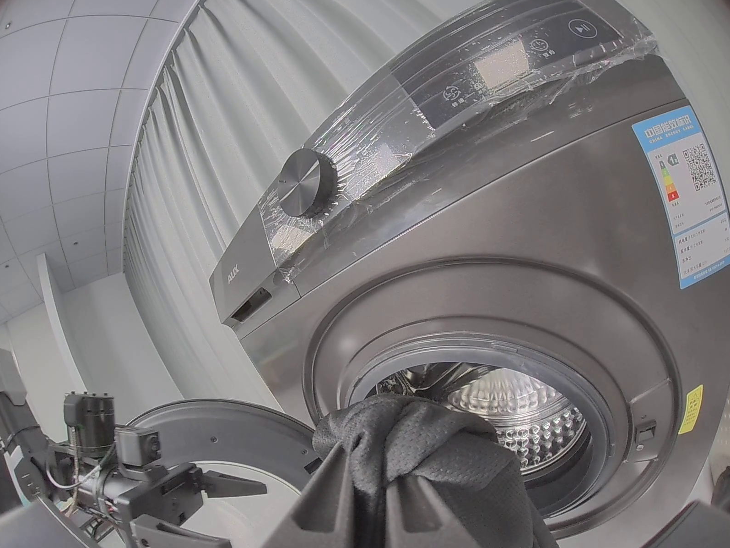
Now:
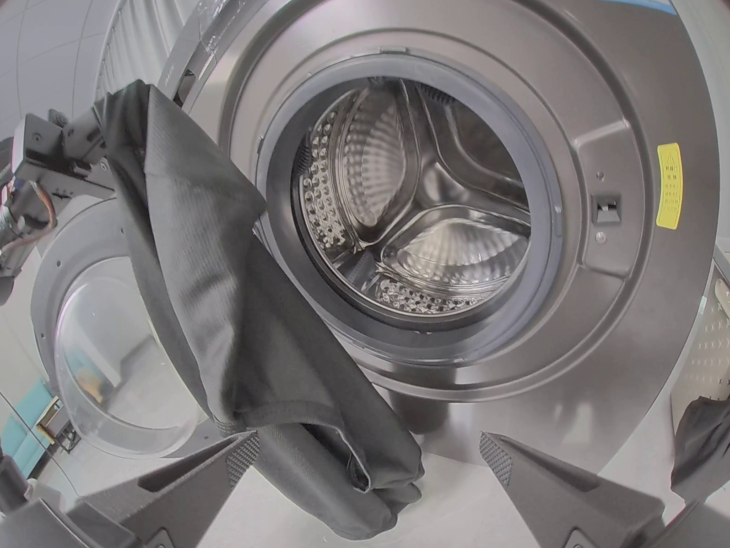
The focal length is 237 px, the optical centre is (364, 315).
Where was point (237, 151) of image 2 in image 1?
[325, 373]
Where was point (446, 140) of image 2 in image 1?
hidden
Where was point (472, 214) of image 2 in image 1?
hidden
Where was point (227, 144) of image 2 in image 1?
[314, 365]
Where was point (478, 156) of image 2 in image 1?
hidden
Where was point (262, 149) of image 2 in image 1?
[360, 386]
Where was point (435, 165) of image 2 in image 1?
hidden
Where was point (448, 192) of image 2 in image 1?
hidden
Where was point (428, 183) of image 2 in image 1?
hidden
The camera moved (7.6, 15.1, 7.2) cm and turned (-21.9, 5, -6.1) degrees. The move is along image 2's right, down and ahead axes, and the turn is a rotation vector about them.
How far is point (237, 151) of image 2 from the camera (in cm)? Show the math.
Match in image 1: (325, 373)
Lens distortion: too large to triangulate
Depth ≈ 23.2 cm
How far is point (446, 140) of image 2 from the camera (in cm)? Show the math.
Match in image 1: hidden, so can't triangulate
Depth ≈ 34.8 cm
